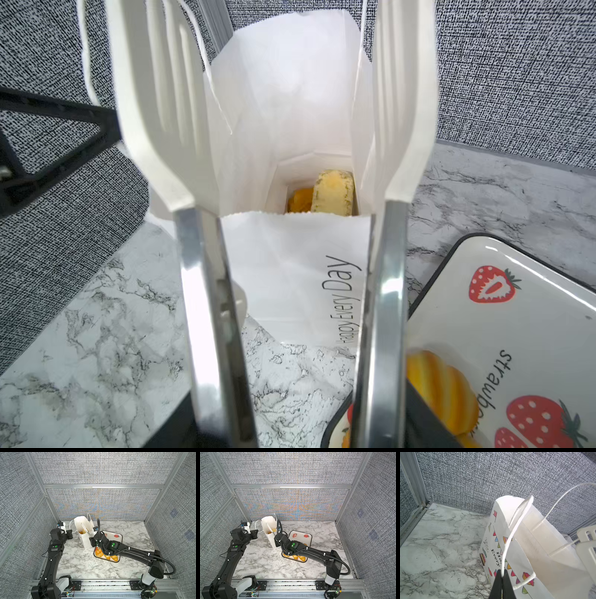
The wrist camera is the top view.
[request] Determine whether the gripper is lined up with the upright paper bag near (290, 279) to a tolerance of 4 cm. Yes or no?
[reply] yes
